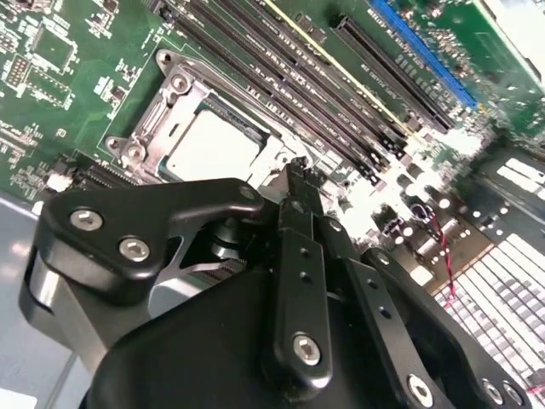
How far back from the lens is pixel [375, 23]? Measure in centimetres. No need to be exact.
17 centimetres
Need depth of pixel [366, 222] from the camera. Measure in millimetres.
230 millimetres
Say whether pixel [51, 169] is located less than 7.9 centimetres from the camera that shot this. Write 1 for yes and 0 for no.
0
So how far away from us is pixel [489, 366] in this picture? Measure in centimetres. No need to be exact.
8 centimetres
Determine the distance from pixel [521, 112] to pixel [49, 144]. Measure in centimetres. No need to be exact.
24 centimetres
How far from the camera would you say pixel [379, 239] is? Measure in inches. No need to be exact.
9 inches
